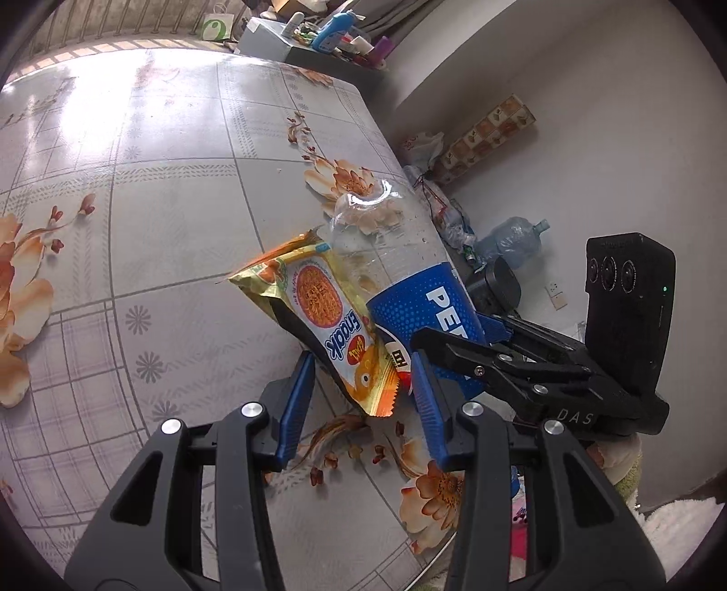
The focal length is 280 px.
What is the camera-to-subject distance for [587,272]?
0.505 ft

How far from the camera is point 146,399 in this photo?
91 mm

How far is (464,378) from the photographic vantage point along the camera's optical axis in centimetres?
13.9

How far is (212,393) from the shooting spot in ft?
0.371

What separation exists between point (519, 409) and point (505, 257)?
4.680 feet

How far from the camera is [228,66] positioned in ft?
0.743

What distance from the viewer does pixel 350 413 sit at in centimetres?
15.3

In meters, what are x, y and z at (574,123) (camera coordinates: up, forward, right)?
(0.924, 1.024, 1.170)

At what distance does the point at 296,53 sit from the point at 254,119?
0.721 meters

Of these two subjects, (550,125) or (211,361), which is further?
(550,125)

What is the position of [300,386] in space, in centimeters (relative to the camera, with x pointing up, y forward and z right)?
(-3.4, 9.1, -2.2)

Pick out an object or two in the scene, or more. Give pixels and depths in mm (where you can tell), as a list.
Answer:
- water jug [513, 237]
- table [159, 227]: 128 mm
- yellow Enaak snack wrapper [331, 318]

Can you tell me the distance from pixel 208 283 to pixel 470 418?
13.9 centimetres

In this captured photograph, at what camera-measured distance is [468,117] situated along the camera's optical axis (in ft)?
4.471

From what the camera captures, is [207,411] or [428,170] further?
[428,170]

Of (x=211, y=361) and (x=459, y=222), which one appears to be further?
(x=459, y=222)

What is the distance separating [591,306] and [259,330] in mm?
214

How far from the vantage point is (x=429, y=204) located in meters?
1.311
